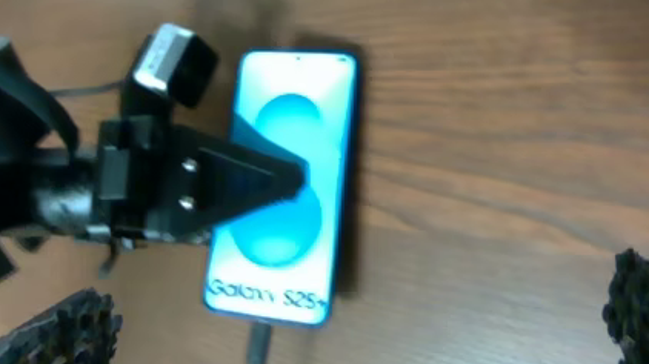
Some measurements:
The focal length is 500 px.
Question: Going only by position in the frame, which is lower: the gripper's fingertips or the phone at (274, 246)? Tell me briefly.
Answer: In the frame, the gripper's fingertips appear lower than the phone at (274, 246).

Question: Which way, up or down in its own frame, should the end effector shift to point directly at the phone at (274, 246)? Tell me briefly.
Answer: Go down.

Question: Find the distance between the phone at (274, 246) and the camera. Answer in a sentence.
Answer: The distance between the lens and the phone is 29.8 centimeters.

